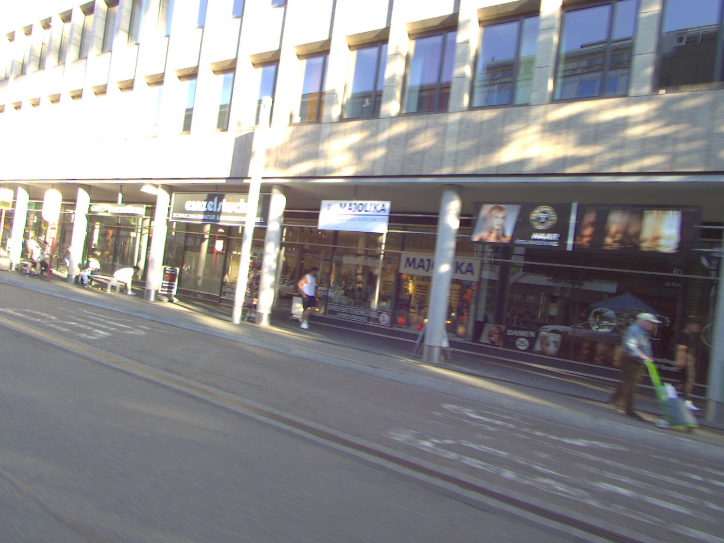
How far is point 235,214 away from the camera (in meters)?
13.4

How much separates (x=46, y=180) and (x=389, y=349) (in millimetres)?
16634

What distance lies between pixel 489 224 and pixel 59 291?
1296 centimetres

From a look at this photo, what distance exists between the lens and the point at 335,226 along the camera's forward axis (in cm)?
1158

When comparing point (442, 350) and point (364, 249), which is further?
point (364, 249)

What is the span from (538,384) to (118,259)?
20504 millimetres

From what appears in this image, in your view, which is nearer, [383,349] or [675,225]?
[675,225]

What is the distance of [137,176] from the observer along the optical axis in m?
15.4

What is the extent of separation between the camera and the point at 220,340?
31.5 feet

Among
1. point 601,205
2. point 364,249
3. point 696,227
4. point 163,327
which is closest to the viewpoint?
point 696,227

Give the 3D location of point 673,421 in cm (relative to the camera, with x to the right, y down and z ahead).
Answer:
(437, 202, 624)

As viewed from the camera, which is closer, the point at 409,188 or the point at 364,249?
the point at 409,188

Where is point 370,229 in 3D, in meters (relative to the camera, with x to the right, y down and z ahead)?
(0.21, -0.99, 11.03)

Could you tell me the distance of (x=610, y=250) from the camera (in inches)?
330

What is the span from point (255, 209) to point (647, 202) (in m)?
9.17

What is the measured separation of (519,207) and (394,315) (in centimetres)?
581

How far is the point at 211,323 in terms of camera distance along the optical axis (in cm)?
1114

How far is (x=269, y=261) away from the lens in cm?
1238

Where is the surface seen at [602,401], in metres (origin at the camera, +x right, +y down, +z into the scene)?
(4.19, 2.19, 7.77)

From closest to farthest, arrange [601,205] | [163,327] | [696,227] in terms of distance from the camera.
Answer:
[696,227] < [601,205] < [163,327]

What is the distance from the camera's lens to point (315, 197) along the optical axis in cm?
1362

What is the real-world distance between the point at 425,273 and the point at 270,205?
4933 mm

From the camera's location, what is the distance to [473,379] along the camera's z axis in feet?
27.3
